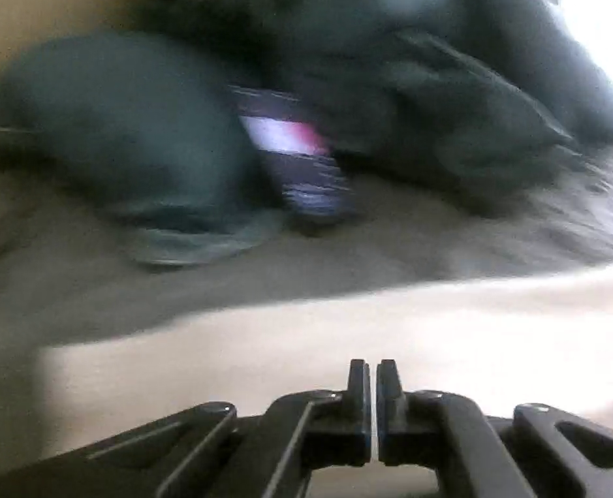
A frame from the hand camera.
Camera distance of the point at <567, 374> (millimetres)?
It's roughly 229 millimetres from the lens.

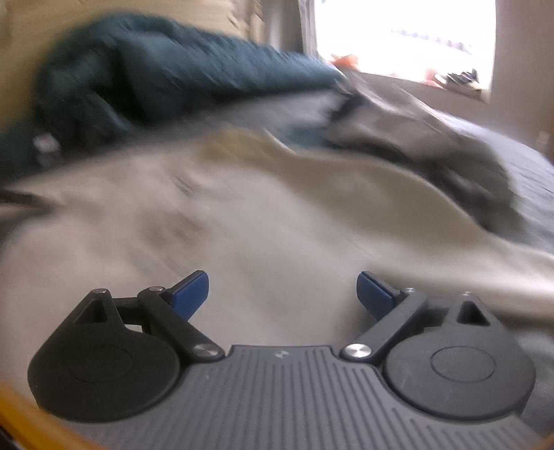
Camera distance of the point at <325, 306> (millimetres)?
It's roughly 178 millimetres from the lens.

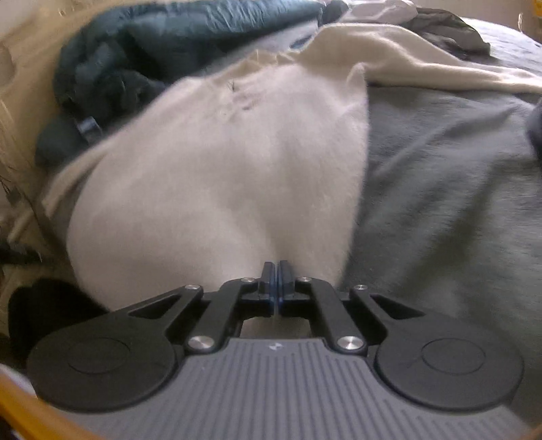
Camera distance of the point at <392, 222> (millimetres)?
It's roughly 155 millimetres from the lens.

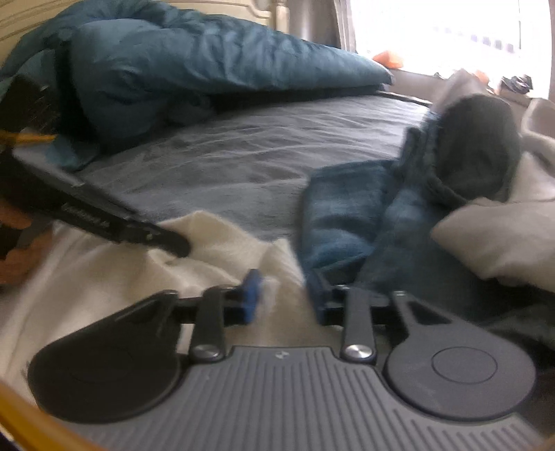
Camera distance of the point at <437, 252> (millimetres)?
It's roughly 121 millimetres from the lens.

